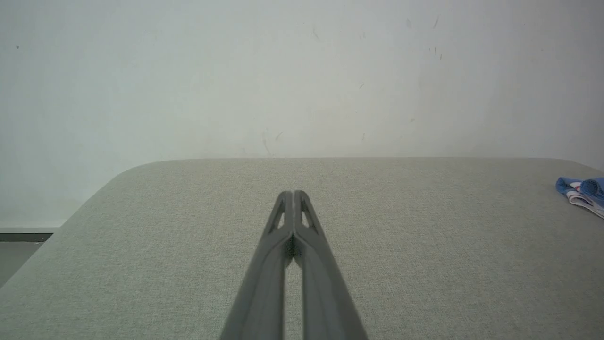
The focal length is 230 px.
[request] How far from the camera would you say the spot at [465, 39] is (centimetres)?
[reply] Roughly 52.2 centimetres.
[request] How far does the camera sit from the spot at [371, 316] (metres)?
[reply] Roughly 0.199 metres.
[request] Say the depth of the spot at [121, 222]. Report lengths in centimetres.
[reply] Roughly 31.1 centimetres.
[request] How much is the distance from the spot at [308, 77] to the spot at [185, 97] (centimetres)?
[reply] Roughly 30.0 centimetres.
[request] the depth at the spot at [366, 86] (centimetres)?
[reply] Roughly 56.7 centimetres.
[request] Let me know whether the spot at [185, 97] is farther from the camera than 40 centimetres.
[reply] Yes.
